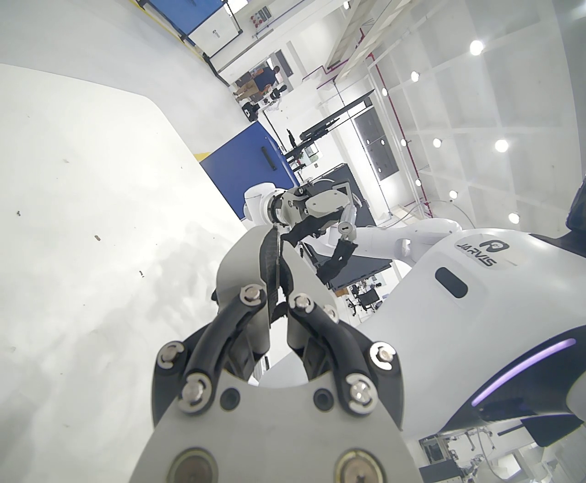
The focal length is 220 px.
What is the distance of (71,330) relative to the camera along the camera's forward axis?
0.749 ft

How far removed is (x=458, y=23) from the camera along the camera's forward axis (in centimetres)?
349.9

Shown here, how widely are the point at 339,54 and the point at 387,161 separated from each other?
3423mm

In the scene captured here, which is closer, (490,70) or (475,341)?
(475,341)

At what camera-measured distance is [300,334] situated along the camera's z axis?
0.288 ft

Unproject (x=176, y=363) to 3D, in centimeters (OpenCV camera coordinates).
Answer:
(-3.4, 3.9, 7.0)

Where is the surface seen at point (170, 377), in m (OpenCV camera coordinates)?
(-0.034, 0.041, 0.067)

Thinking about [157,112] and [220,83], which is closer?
[157,112]

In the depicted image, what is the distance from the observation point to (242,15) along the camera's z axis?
420.8 cm

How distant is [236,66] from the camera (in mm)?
4804

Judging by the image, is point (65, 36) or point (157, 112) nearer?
point (157, 112)

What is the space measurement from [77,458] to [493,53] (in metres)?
6.104

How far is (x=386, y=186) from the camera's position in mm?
6827

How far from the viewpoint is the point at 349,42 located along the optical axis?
5844mm

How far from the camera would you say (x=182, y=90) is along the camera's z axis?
9.129 feet

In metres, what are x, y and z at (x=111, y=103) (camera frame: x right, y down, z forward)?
(-0.394, -0.332, 0.483)

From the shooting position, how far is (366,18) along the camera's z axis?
16.549ft

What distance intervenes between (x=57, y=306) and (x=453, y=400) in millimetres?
506

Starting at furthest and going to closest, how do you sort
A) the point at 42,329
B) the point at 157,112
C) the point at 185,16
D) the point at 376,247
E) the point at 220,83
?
the point at 220,83 → the point at 185,16 → the point at 157,112 → the point at 376,247 → the point at 42,329

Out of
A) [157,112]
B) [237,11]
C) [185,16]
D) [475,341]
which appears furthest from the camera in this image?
[237,11]

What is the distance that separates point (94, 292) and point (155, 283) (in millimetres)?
98

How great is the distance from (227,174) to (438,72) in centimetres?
603.6

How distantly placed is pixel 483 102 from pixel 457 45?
1204 millimetres
